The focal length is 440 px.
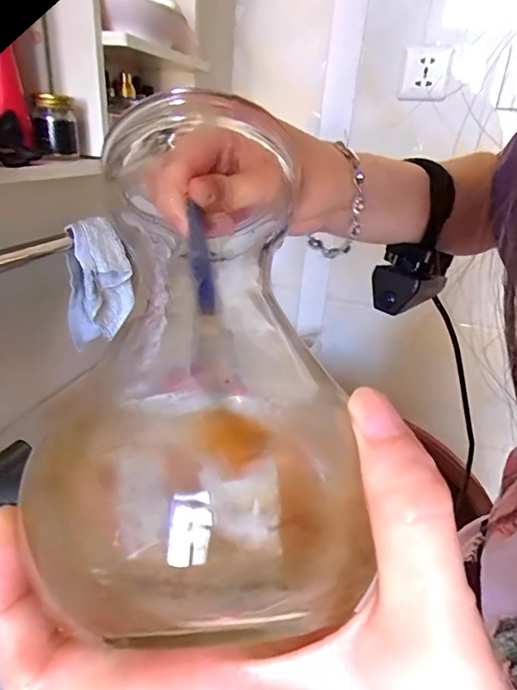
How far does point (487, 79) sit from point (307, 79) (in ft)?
1.241

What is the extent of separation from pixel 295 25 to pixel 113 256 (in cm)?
69.4

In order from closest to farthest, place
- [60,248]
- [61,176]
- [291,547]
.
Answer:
[291,547]
[61,176]
[60,248]

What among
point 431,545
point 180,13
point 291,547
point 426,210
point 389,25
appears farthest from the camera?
point 389,25

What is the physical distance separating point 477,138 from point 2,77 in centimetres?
77.3

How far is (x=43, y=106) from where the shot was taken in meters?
0.387

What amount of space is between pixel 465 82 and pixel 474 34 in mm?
74

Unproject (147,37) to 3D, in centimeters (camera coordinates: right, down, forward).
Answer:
(-10.9, -30.3, 43.4)

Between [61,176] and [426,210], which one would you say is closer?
[426,210]

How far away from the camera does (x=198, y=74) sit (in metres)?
0.567

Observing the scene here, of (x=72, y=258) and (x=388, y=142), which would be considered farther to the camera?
(x=388, y=142)

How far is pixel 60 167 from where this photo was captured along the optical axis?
0.390 meters

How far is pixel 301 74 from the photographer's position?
0.946 meters

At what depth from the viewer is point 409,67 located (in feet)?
2.599

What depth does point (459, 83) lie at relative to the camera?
789 millimetres

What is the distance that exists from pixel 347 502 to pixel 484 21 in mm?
937

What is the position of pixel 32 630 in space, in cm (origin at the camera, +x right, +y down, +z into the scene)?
(-4.9, 6.2, 9.5)

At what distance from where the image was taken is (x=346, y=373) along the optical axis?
1.049 m

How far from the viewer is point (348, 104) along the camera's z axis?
864 mm

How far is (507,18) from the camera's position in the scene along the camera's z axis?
74.9 centimetres

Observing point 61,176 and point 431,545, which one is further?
point 61,176

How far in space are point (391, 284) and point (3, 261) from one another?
31.6 cm

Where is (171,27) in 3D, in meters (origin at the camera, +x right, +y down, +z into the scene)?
(-0.093, -0.340, 0.470)
